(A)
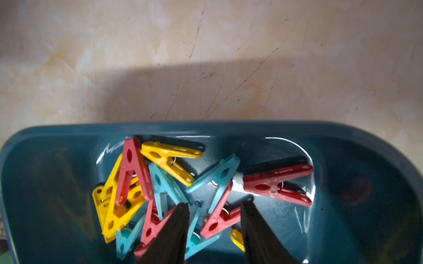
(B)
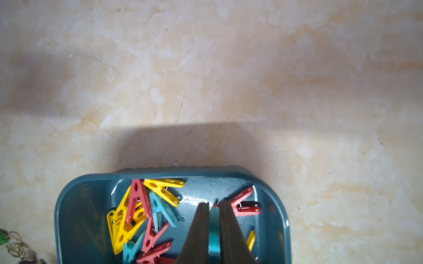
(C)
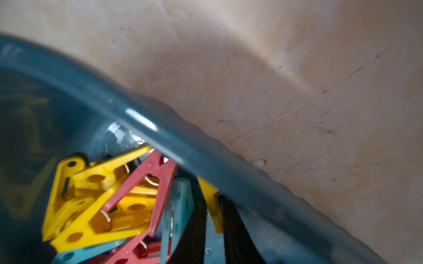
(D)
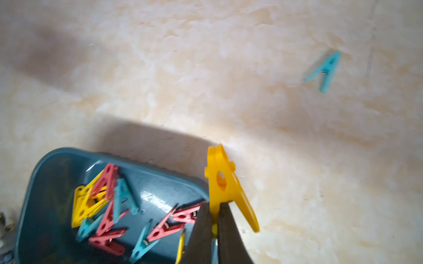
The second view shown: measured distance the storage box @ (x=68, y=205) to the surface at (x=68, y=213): 0.4 inches
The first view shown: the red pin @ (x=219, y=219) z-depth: 5.3 inches
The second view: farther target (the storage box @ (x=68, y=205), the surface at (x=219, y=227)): the storage box @ (x=68, y=205)
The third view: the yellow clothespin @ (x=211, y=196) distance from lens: 3.5 inches
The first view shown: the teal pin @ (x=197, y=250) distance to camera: 5.6 inches
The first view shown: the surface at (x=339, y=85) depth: 4.6 inches
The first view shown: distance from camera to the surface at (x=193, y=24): 5.1 inches
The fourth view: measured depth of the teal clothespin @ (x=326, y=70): 8.4 inches
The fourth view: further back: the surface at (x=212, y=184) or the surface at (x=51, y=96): the surface at (x=51, y=96)
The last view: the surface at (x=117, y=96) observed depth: 10.0 inches
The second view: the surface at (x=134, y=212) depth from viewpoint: 8.0 inches
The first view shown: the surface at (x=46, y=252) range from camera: 4.9 inches
